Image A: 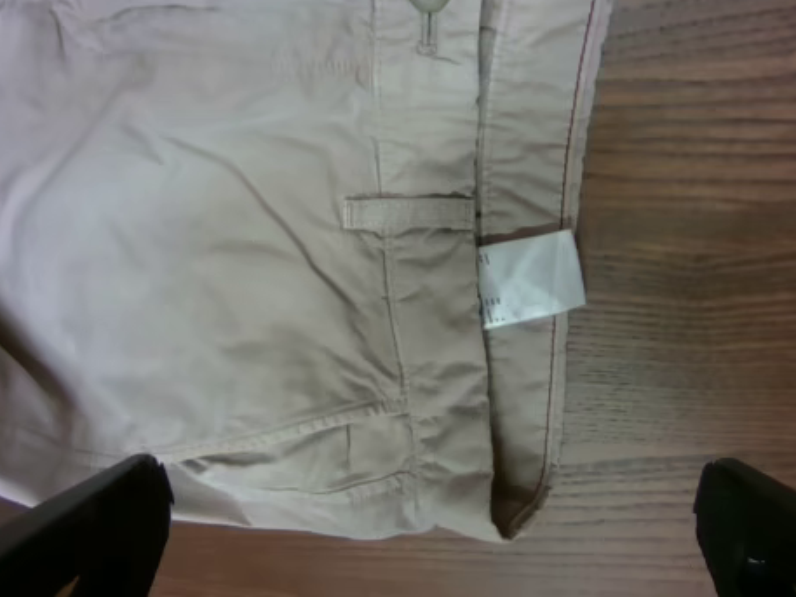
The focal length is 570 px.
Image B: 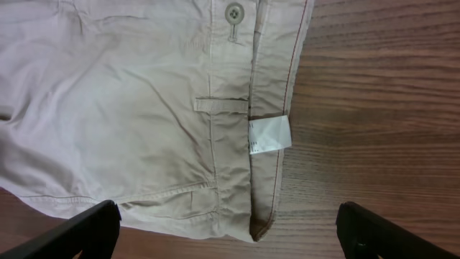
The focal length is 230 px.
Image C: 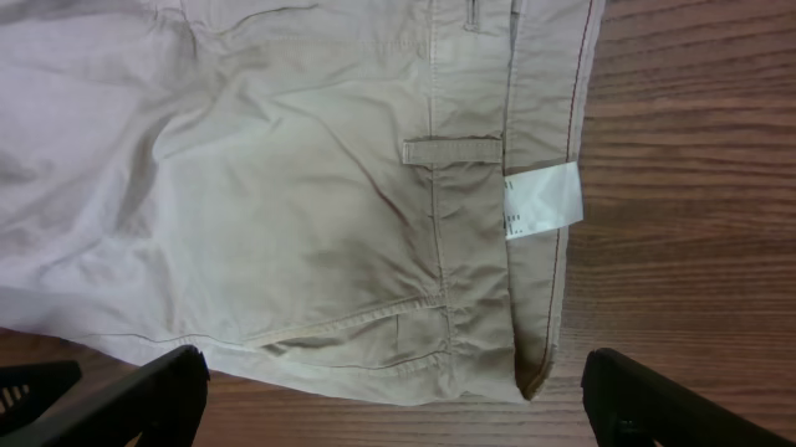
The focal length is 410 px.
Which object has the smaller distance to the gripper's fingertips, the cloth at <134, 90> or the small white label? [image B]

the small white label

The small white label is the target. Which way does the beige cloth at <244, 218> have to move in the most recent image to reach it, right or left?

right

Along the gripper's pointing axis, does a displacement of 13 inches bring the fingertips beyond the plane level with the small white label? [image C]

yes

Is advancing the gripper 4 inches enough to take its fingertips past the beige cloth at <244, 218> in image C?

no

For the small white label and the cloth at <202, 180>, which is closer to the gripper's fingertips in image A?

the small white label

